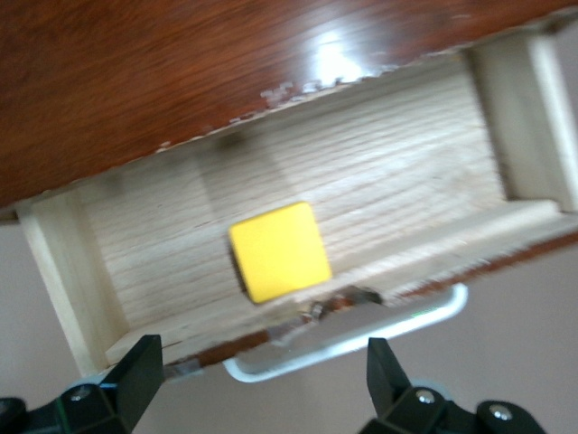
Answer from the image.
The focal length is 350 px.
- Provide the 3D position vector of the white handle in the camera's frame, axes x forward, y right, z down, in centimeters.
= (22.7, 7.0, 6.9)
